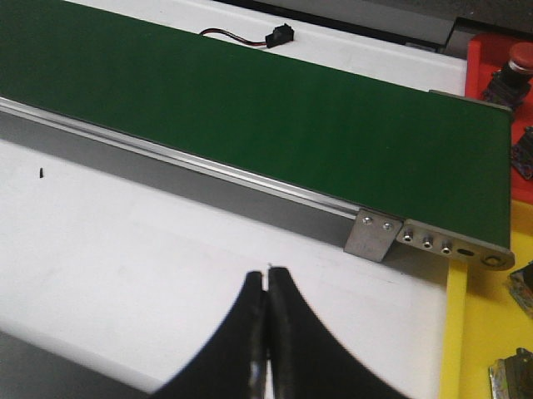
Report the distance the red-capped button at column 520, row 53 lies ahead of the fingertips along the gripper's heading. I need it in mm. 343 millimetres
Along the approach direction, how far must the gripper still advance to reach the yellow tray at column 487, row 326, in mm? 176 millimetres
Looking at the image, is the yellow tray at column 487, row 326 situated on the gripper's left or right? Right
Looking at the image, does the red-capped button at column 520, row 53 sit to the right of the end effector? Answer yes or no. Yes
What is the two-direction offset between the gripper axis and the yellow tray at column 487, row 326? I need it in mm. Right by 175 millimetres; down by 148 millimetres
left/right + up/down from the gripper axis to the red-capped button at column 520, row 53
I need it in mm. Right by 254 millimetres; up by 54 millimetres
